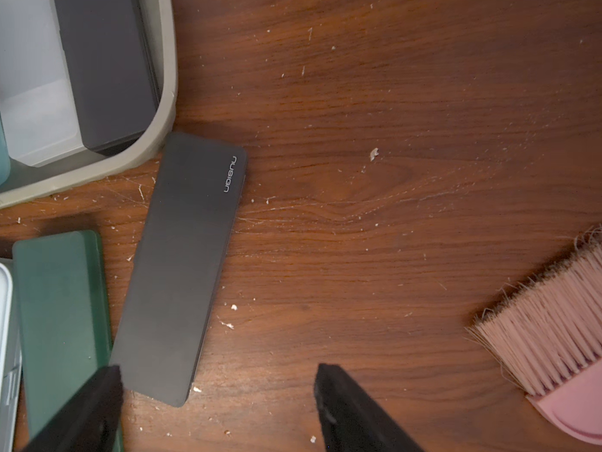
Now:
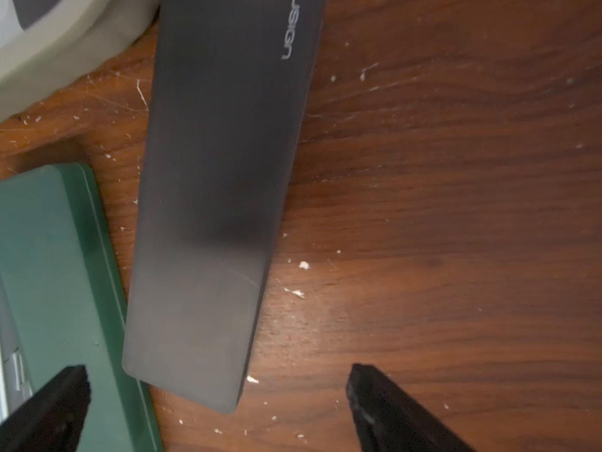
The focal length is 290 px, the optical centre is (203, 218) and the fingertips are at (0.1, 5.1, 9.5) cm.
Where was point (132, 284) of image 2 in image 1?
[123, 316]
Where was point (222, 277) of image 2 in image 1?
[183, 312]
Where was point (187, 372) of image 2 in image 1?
[154, 377]
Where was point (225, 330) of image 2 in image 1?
[182, 346]
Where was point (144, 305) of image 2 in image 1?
[131, 330]
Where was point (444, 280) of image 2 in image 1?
[311, 318]
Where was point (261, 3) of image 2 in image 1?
[215, 163]
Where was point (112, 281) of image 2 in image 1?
[104, 314]
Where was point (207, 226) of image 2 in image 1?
[177, 279]
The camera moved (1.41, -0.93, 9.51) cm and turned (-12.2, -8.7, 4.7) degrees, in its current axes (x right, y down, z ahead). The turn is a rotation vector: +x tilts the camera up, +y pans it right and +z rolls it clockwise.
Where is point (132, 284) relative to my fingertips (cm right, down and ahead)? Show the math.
In image 1: (123, 316)
Lens distortion: small
Corrected for the turn = (123, 316) rotated by (12.2, 8.7, -4.7) degrees = (177, 253)
Parallax in x = 177 - 132 = 45 px
Pixels from centre = 177 - 203 = -26 px
Depth = (focal length * move right - pixels from centre * move ahead) / parallax = (290 * 1.41 - (-26) * 9.51) / 45 = (408.9 - (-247.26)) / 45 = 656.16 / 45 = 14.6 cm
Right of the camera ~ -3.6 cm
Down from the camera ~ 3.1 cm
Offset = (right, down, depth) - fingertips = (-3.6, 3.1, 14.6) - (0.1, 5.1, 9.5) = (-3.7, -2.0, 5.1) cm
Would the fingertips close on that exact spot? no
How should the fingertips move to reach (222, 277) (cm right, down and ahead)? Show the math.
In image 1: (183, 312)
Lens distortion: small, but non-square pixels can throw off triangulation
Estimated depth ~ 13.9 cm
Right of the camera ~ 0.9 cm
Down from the camera ~ 2.6 cm
Offset = (right, down, depth) - fingertips = (0.9, 2.6, 13.9) - (0.1, 5.1, 9.5) = (0.8, -2.5, 4.4) cm
Would the fingertips close on that exact spot? no
